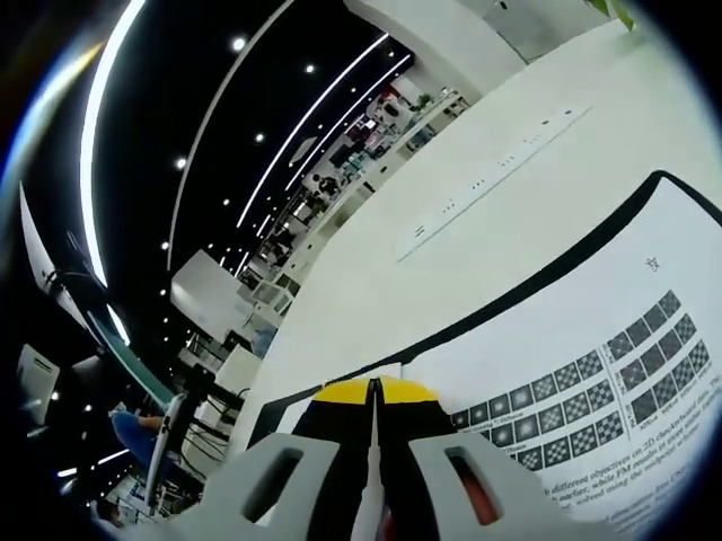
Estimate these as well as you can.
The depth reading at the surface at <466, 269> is 15 cm.
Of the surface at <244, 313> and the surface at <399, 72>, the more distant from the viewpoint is the surface at <399, 72>.
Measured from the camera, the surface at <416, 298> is 18 cm away.
